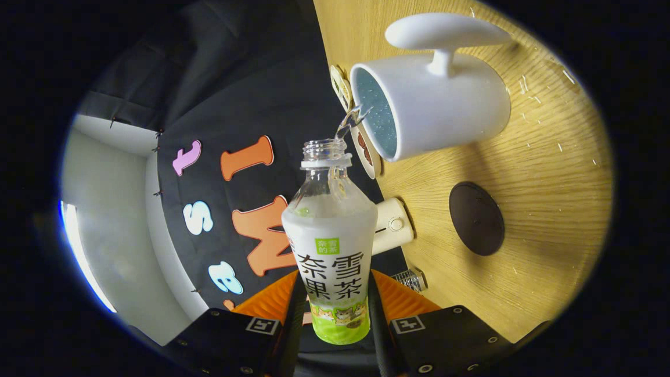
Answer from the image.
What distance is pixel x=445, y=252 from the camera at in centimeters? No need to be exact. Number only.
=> 31
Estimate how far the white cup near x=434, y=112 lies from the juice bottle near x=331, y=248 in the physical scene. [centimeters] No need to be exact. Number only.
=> 10
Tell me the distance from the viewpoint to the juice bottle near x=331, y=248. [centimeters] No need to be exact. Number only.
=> 10
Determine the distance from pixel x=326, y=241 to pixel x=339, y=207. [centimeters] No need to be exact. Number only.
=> 2
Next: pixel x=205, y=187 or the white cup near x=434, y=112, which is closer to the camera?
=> white cup near x=434, y=112
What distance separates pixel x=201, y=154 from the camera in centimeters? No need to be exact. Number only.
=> 86
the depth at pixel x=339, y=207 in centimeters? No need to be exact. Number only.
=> 10
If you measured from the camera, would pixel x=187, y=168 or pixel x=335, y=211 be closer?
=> pixel x=335, y=211
